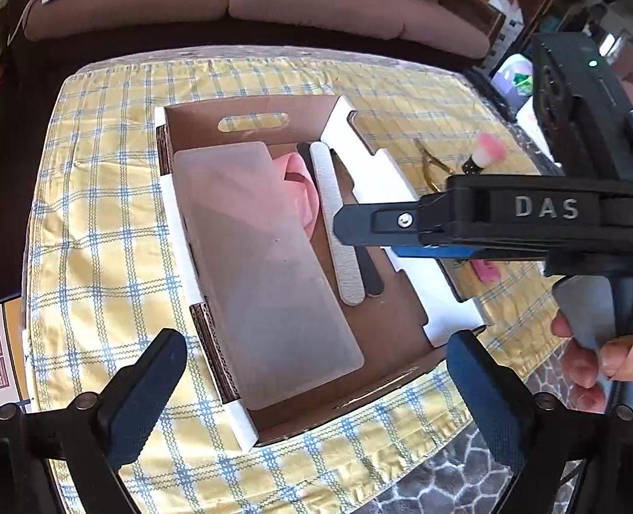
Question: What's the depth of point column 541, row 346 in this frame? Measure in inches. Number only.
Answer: 11.6

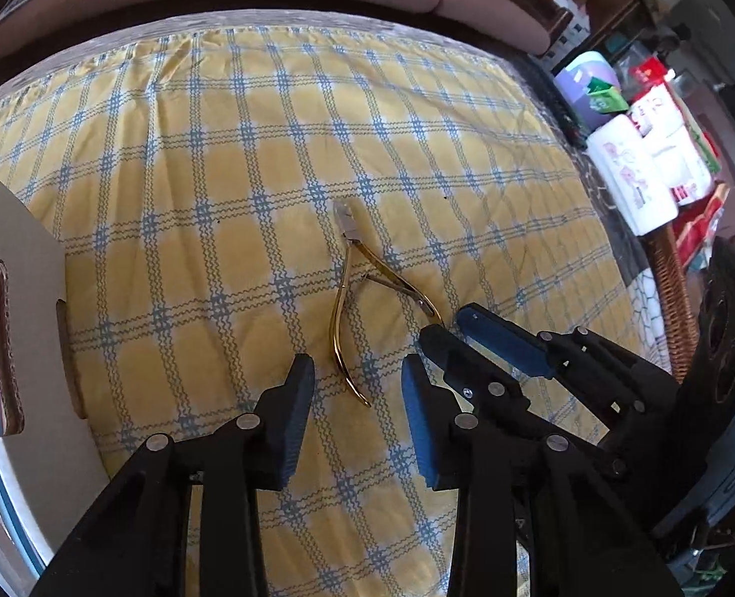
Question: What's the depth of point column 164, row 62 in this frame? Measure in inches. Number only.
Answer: 5.0

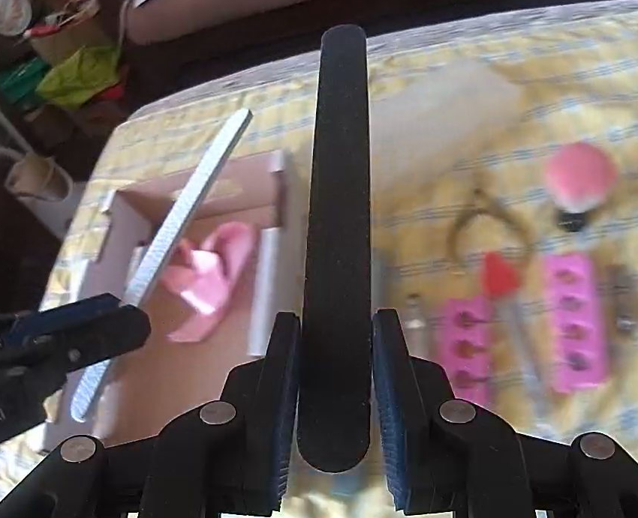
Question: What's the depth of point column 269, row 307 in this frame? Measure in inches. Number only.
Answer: 11.0

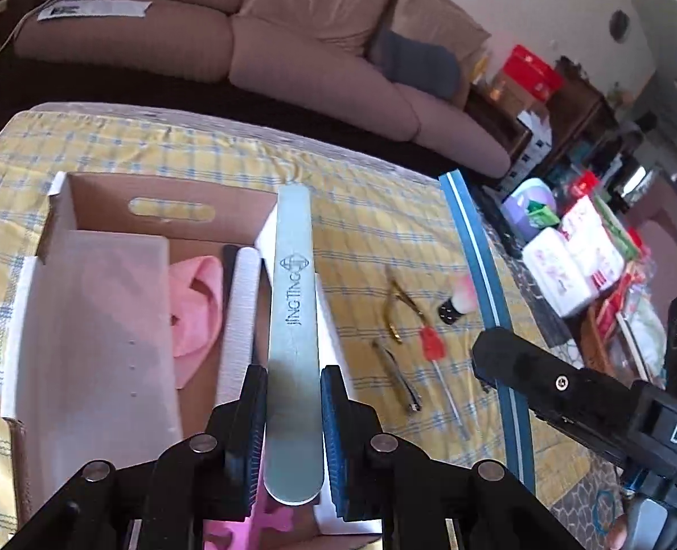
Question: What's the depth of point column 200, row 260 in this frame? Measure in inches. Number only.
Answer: 9.9

